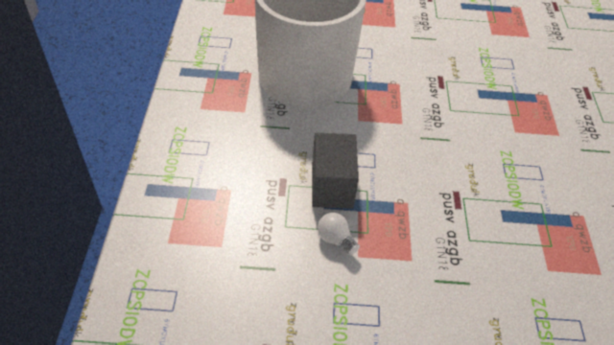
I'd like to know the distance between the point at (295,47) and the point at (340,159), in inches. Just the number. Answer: 4.5
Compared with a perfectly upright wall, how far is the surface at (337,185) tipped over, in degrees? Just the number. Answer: 0
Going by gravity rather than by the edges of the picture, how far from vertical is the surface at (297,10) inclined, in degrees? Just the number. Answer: 1
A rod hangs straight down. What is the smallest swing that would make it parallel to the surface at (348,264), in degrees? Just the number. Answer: 90
